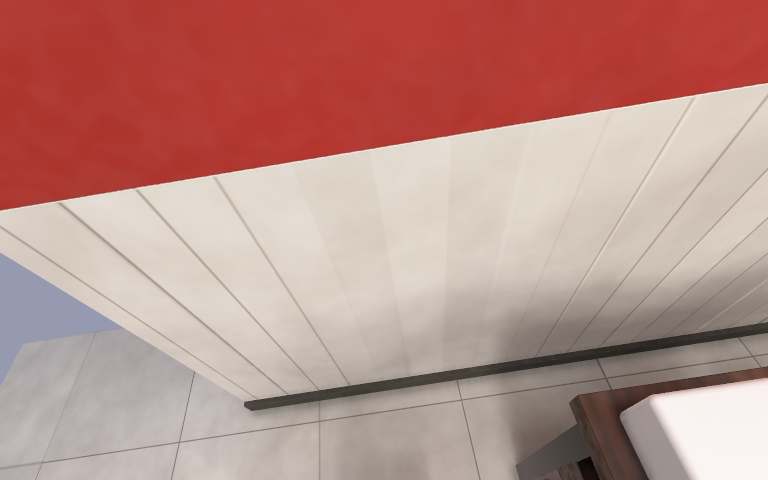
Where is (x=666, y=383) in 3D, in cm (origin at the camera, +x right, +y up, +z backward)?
(52.8, -26.8, -67.1)

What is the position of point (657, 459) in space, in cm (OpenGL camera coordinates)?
(42.0, -33.7, -55.1)

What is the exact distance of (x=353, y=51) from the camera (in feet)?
1.50

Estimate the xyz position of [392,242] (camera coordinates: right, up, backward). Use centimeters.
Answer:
(1.8, -0.5, -77.3)

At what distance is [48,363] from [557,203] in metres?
2.42

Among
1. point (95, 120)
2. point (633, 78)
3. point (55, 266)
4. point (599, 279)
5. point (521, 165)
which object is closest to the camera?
point (95, 120)

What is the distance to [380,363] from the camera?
1337 millimetres

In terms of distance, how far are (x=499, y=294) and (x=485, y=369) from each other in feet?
1.98

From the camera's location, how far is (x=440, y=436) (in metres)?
1.42

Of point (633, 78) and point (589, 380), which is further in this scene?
point (589, 380)

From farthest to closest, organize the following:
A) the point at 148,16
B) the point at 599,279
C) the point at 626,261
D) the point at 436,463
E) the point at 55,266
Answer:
the point at 436,463 > the point at 599,279 > the point at 626,261 > the point at 55,266 > the point at 148,16

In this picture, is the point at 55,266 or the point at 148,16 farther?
the point at 55,266

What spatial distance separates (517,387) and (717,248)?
0.87m

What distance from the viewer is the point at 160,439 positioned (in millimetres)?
1532

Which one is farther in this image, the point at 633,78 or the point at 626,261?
the point at 626,261

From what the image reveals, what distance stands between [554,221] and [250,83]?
2.123 feet

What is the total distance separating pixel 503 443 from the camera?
1.38 m

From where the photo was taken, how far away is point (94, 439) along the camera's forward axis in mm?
1563

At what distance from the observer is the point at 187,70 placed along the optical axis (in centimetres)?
45.1

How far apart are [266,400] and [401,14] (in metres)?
1.52

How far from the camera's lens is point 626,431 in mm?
624

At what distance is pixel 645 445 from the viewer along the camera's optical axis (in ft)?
1.89

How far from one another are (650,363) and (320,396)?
1382mm
